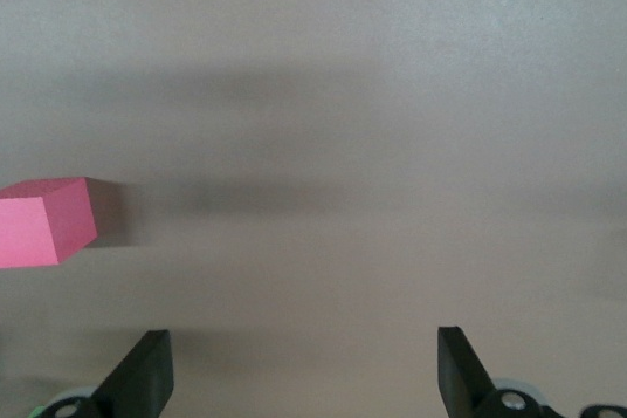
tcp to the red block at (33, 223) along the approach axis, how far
Approx. 7.7 inches.
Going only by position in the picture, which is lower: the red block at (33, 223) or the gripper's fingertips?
The gripper's fingertips.
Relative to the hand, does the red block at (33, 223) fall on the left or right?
Left.
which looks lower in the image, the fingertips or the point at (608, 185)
The fingertips.
